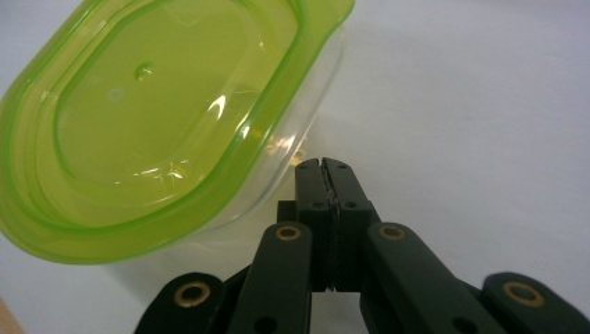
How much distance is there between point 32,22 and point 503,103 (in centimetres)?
31.1

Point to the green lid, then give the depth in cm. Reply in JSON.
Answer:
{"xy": [160, 118], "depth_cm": 15.6}

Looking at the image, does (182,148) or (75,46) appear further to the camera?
(75,46)

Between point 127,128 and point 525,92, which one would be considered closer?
point 525,92

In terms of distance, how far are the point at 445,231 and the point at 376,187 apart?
29 mm

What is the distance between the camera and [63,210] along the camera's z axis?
0.460 ft

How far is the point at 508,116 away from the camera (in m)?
0.118

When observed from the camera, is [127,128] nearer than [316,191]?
No

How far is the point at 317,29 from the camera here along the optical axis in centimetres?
14.9

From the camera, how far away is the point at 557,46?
123 mm

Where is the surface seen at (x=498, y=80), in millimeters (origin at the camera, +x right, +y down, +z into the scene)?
(84, -36, 124)

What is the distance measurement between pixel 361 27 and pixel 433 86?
49 mm

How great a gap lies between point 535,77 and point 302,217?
115mm

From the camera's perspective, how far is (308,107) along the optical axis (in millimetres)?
129

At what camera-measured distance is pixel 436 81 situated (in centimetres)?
13.0

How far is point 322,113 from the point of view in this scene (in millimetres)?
133

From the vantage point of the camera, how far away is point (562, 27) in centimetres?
12.5

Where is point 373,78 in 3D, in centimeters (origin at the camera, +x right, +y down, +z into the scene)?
(3.6, -4.0, 13.8)
